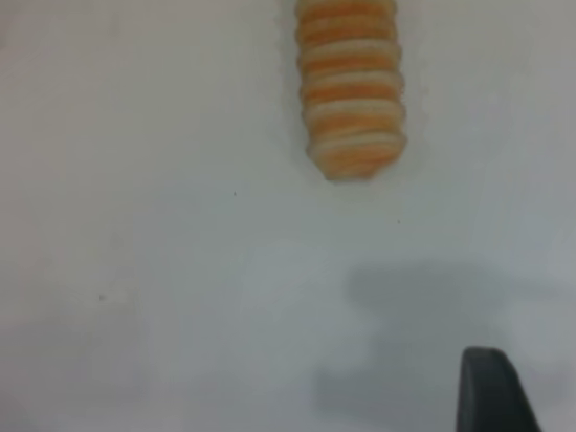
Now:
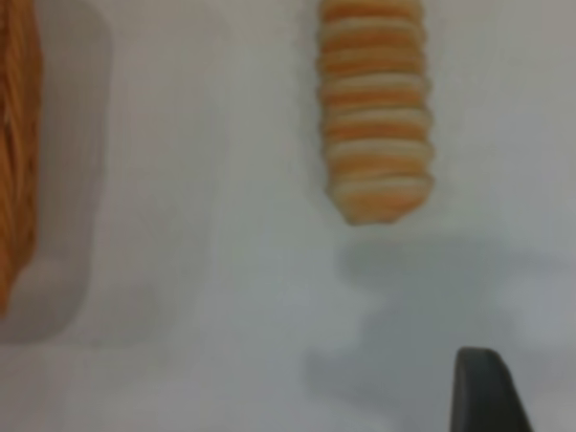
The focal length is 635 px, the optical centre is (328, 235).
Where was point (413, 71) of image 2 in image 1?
[385, 38]
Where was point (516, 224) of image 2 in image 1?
[485, 182]
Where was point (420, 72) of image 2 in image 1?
[391, 39]
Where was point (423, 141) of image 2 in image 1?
[396, 101]
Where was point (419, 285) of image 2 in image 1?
[396, 239]
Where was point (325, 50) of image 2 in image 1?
[303, 21]
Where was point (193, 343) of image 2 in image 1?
[186, 296]
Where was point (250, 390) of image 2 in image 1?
[240, 339]
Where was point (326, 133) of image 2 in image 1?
[305, 97]
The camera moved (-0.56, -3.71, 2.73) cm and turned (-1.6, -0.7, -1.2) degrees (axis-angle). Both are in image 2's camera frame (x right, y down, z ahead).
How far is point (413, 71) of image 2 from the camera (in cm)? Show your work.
In image 1: (385, 38)
Lens distortion: small
With the camera's turn undone = (385, 38) rotated by (1.6, 0.7, 1.2) degrees = (398, 19)
Disparity in y = 19 - 71 = -52 px
Pixels from centre = 19 - 235 = -216 px
Depth = (focal length * move down - pixels from centre * move ahead) / disparity = (635 * (-3.71) - (-216) * 2.73) / (-52) = (-2355.85 - (-589.68)) / (-52) = -1766.17 / (-52) = 34.0 cm
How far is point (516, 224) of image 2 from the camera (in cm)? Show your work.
In image 1: (485, 182)
Lens distortion: small
With the camera's turn undone = (485, 182) rotated by (1.6, 0.7, 1.2) degrees = (495, 167)
Disparity in y = 167 - 224 = -57 px
Pixels from centre = 167 - 235 = -68 px
Depth = (focal length * move down - pixels from centre * move ahead) / disparity = (635 * (-3.71) - (-68) * 2.73) / (-57) = (-2355.85 - (-185.64)) / (-57) = -2170.21 / (-57) = 38.1 cm
